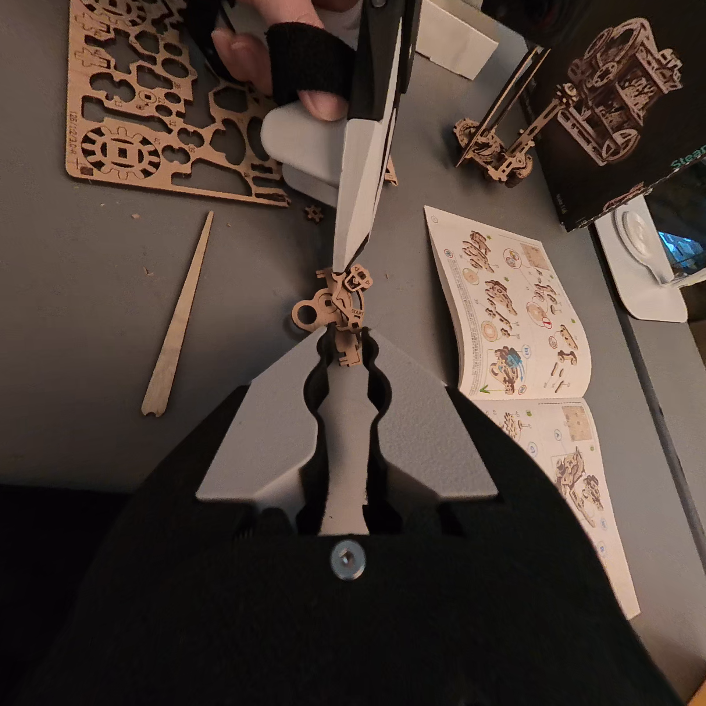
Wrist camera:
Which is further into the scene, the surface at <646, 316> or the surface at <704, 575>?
The surface at <646, 316>
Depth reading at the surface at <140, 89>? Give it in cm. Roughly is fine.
16 centimeters
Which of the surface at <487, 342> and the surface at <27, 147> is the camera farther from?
The surface at <487, 342>
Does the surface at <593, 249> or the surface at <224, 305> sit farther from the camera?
The surface at <593, 249>
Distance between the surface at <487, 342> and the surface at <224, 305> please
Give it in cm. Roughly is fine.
16 centimeters
